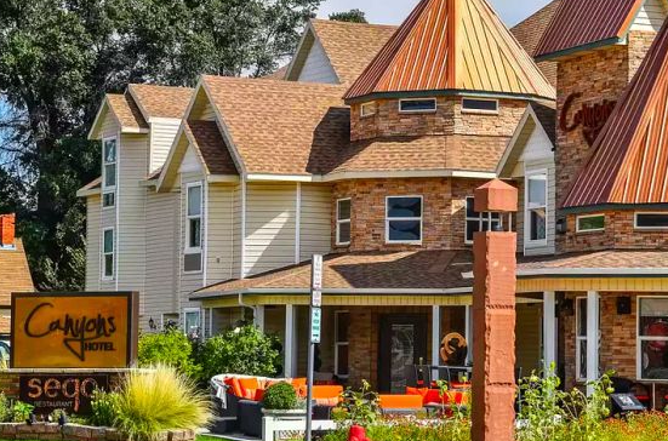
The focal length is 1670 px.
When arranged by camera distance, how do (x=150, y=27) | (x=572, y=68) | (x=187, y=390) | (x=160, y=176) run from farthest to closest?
(x=150, y=27)
(x=160, y=176)
(x=572, y=68)
(x=187, y=390)

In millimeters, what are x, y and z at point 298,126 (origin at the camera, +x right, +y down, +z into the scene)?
(-943, -2521, 44733)

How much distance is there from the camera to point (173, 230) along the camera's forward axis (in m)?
46.9

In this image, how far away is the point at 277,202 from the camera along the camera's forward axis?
43.8 meters

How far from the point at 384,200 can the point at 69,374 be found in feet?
51.0

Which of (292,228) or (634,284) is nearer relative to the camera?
(634,284)

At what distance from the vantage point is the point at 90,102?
70943mm

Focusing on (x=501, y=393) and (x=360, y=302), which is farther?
(x=360, y=302)

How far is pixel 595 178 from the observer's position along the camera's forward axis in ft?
115

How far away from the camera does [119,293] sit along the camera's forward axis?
29057mm

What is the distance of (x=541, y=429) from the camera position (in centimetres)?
2409

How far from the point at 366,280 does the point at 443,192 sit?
3.63 metres

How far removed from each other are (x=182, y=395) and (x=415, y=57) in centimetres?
1869

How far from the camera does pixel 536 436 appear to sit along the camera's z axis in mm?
23996

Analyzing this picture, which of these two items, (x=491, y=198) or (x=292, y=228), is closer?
(x=491, y=198)

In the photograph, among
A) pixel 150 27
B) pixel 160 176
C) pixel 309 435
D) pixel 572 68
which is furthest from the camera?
pixel 150 27

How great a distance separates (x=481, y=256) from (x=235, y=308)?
22718 mm

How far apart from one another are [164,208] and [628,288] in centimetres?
1890

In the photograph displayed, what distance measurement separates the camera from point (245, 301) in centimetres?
4069

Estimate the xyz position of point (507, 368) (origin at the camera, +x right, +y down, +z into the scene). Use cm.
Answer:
(231, 198, 2214)

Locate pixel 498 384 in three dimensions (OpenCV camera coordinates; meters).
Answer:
(2.18, 2.18, 22.05)

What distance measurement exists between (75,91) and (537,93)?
3030cm

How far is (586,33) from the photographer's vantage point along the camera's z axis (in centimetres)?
3746
